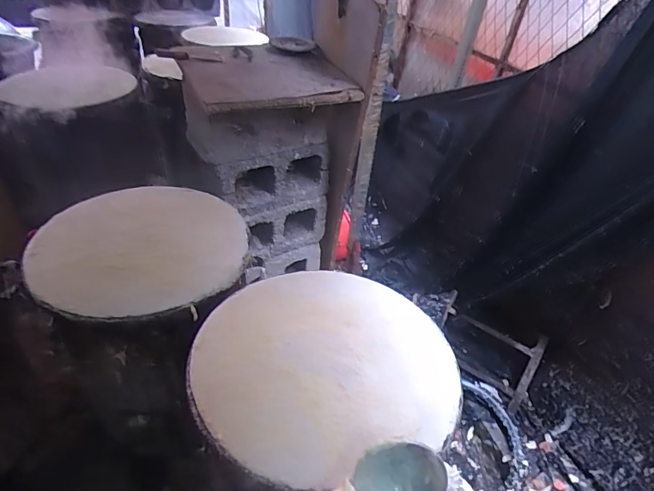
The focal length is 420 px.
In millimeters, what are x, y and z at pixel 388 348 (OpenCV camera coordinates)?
(94, 156, 638)

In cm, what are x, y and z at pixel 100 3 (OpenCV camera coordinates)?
(-110.8, -117.9, 205.1)

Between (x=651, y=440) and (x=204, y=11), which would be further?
(x=204, y=11)

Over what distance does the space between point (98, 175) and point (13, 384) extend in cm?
57.8

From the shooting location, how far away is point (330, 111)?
120.1 cm

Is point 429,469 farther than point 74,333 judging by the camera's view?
No

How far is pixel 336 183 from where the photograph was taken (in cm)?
138.4

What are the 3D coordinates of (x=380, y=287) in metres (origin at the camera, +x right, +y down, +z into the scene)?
(0.094, 0.075, 0.745)

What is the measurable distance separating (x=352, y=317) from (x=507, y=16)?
58.05 inches

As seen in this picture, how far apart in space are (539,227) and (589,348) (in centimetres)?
39.8

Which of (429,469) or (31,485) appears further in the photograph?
(31,485)

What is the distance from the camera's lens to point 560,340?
4.525ft

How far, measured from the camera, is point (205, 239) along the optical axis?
805 millimetres

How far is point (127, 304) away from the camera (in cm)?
67.0

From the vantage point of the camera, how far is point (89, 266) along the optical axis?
0.72 m

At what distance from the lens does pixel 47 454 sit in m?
0.94

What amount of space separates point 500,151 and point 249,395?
1277 mm

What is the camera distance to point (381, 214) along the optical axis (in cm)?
228.4

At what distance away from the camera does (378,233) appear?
2276 millimetres

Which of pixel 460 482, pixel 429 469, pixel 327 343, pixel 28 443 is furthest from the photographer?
pixel 460 482

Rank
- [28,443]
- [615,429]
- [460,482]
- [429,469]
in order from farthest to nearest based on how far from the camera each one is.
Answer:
[615,429]
[460,482]
[28,443]
[429,469]

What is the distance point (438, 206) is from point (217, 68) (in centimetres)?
102.2

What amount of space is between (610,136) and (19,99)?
153.7cm
